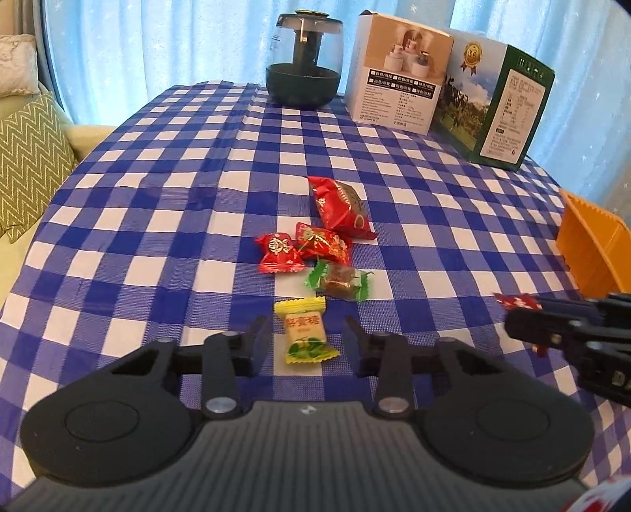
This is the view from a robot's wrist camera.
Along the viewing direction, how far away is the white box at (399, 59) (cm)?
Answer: 35.8 cm
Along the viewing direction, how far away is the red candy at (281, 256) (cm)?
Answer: 19.9 cm
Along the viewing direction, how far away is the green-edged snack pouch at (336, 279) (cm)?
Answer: 19.2 cm
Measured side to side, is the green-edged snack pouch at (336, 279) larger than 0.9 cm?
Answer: yes
